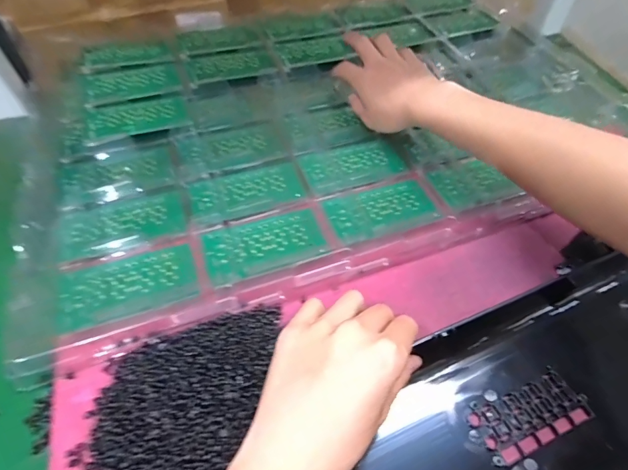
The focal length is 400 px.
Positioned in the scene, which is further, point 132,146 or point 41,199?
point 132,146

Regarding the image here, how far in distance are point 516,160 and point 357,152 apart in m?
0.175

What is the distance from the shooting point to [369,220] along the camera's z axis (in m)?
0.374

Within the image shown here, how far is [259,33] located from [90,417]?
0.504 m

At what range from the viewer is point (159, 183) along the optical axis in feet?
1.345

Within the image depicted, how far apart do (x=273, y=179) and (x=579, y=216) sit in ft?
0.891

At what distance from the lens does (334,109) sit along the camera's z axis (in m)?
0.481

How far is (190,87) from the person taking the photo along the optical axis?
48.6cm

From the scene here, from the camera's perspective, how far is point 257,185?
40.6 cm

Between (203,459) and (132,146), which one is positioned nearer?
(203,459)

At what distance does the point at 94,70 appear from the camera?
1.642 ft

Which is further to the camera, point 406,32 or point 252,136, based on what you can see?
point 406,32

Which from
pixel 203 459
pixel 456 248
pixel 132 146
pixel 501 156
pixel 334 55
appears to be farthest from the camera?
pixel 334 55

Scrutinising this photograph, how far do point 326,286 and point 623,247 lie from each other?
222 mm

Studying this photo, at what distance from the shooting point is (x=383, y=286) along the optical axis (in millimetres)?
346

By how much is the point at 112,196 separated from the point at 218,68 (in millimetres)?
219

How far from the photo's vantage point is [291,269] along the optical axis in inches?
12.96

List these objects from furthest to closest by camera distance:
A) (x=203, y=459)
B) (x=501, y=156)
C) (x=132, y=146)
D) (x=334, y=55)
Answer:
(x=334, y=55), (x=132, y=146), (x=501, y=156), (x=203, y=459)

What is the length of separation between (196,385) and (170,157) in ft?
0.838

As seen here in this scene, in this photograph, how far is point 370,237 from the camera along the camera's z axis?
1.169 ft

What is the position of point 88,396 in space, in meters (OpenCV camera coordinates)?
(-0.163, 0.117, 0.296)

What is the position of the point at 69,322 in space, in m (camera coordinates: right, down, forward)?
(-0.188, 0.068, 0.318)

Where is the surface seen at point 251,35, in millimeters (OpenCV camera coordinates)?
(-86, -278, 564)
